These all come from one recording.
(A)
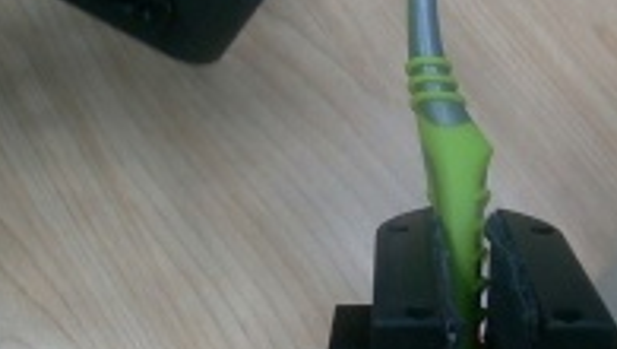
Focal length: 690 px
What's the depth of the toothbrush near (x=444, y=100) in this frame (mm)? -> about 93 millimetres
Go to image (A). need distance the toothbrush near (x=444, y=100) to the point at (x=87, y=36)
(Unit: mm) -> about 191 millimetres
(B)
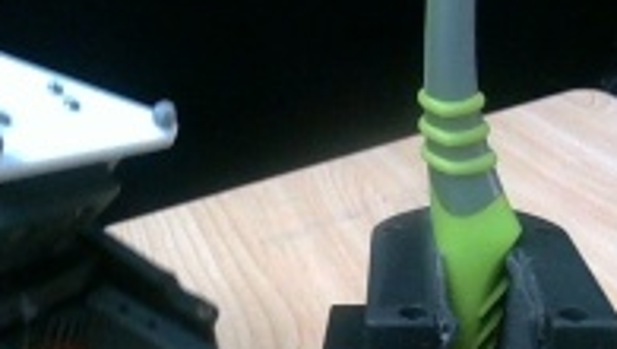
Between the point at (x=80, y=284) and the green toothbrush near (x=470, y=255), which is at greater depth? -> the point at (x=80, y=284)
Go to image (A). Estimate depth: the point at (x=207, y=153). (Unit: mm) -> about 226 millimetres
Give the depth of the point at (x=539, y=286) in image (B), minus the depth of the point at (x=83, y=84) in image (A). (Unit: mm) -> -166 millimetres
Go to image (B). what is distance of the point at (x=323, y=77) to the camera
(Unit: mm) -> about 861 millimetres
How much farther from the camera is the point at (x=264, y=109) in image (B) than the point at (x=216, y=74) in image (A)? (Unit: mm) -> 598 millimetres
